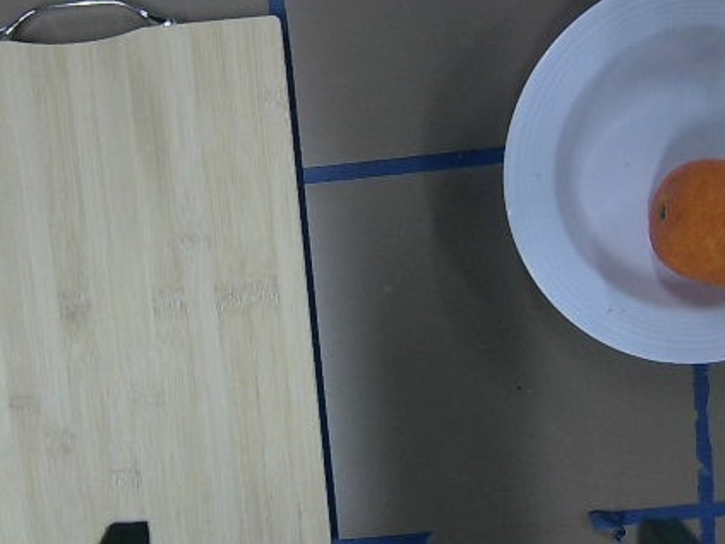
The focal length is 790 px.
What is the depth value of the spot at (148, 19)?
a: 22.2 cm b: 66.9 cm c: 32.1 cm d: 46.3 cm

d: 46.3 cm

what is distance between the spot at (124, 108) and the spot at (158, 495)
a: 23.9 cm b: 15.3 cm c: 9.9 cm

a: 23.9 cm

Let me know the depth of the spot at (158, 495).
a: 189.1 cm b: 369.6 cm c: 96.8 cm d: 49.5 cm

d: 49.5 cm

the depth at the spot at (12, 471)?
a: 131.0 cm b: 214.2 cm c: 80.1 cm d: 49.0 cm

d: 49.0 cm

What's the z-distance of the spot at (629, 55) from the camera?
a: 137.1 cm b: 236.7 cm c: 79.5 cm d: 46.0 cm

d: 46.0 cm

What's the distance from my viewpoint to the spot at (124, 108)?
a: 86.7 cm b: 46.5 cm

b: 46.5 cm

